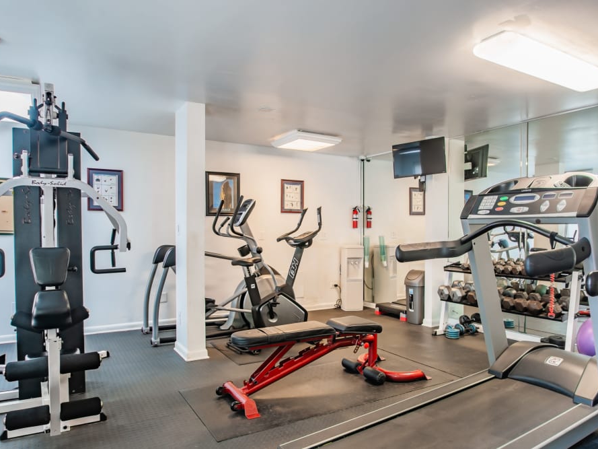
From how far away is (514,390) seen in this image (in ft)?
7.60

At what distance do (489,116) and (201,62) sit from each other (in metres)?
3.02

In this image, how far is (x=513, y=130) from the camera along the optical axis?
4.54m

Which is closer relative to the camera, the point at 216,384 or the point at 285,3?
the point at 285,3

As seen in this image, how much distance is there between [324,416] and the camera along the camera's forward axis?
2.69m

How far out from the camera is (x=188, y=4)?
6.98 feet

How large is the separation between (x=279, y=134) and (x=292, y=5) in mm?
3033

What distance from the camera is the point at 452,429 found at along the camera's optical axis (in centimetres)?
189

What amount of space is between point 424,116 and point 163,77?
2625 mm

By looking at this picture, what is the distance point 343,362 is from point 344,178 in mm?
3674

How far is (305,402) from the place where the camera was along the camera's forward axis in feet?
9.60

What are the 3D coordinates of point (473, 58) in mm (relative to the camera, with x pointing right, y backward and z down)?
(1224, -2780, -1163)

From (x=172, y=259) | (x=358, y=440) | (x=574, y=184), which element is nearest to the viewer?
(x=358, y=440)

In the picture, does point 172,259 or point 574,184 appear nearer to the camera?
point 574,184

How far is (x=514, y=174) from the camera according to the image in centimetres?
462

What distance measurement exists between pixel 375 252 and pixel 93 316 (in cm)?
421

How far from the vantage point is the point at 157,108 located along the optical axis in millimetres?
4055

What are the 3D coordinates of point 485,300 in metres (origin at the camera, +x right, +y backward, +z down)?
(1.19, -2.53, 0.49)

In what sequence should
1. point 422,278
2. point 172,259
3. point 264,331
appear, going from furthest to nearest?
point 422,278
point 172,259
point 264,331

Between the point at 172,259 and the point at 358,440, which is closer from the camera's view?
the point at 358,440

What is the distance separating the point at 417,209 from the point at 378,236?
1.08 m

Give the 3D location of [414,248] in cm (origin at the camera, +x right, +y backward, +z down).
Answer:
(63, -217, 13)

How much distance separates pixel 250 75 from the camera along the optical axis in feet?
10.3
